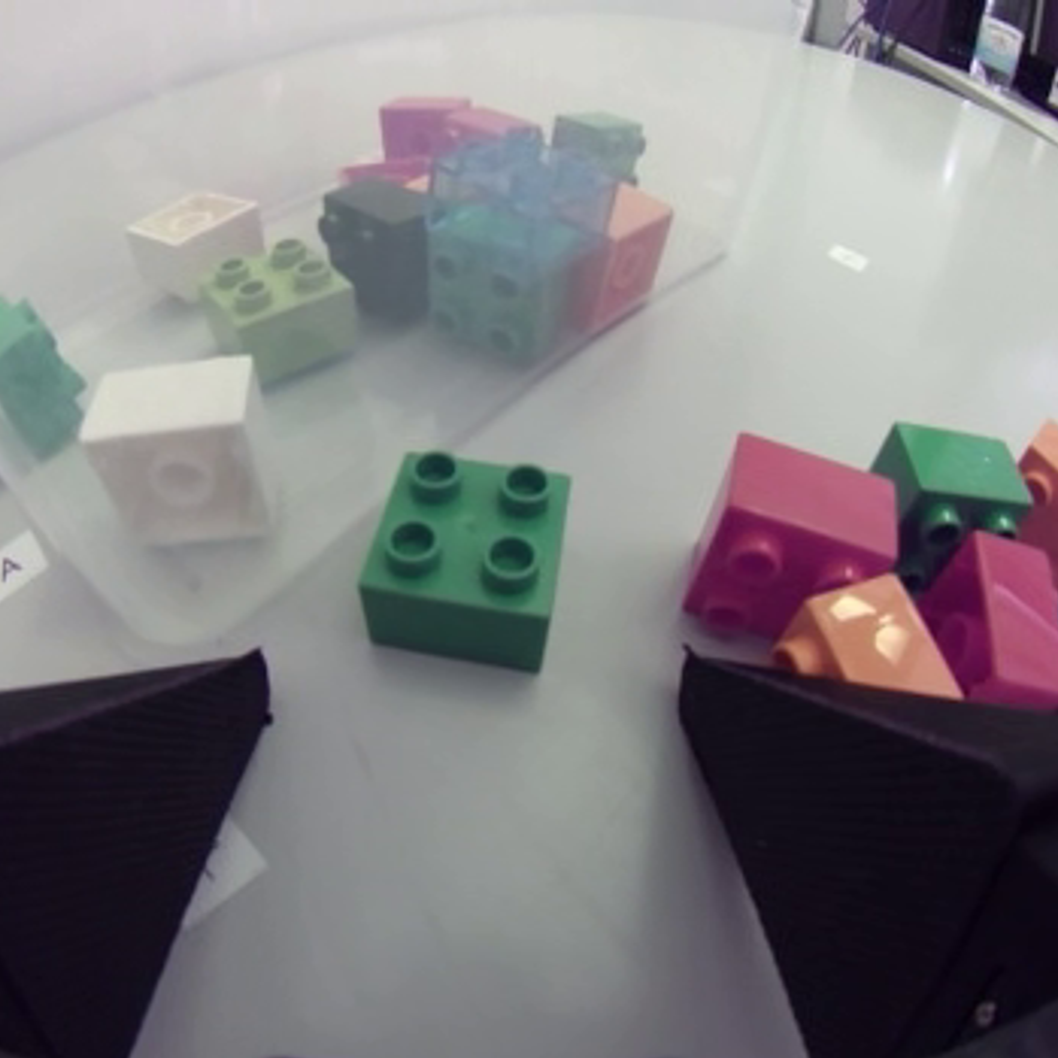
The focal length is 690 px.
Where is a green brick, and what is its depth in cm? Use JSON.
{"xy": [465, 553], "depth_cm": 11.3}
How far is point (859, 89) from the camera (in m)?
0.49
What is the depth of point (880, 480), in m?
0.11
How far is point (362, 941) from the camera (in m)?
0.09
